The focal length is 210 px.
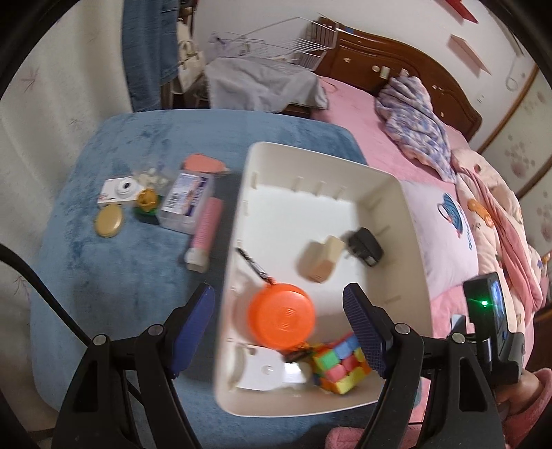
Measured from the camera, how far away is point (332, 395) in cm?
17.7

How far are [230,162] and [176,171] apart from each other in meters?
0.10

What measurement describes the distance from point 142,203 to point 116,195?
0.246ft

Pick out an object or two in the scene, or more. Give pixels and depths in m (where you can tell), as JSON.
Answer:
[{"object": "pink tube", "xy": [205, 235], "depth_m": 0.262}, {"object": "orange yo-yo", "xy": [281, 319], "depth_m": 0.211}, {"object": "white plastic bin", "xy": [407, 221], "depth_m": 0.276}, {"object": "blue plush cloth", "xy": [114, 283], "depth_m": 0.222}, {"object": "gold oval case", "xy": [108, 222], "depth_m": 0.245}, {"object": "clear box", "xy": [188, 200]}]

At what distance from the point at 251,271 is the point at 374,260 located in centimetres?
18.4

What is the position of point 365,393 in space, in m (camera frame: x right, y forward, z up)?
(0.099, 0.169, -0.181)

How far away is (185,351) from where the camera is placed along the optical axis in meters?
0.07

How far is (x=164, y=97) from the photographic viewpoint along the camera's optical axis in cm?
69.0

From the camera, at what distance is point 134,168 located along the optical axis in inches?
12.35

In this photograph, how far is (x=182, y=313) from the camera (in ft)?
0.27

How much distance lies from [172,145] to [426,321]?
50.7 cm

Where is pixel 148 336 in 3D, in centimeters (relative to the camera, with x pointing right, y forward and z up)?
(-5.1, 6.6, -4.2)

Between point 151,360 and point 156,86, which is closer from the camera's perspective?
point 151,360

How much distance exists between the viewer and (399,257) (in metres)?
0.28

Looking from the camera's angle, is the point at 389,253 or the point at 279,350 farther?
the point at 389,253

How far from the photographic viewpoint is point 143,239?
0.26 m

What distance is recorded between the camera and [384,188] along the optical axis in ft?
1.07

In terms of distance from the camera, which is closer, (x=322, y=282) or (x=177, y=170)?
(x=322, y=282)
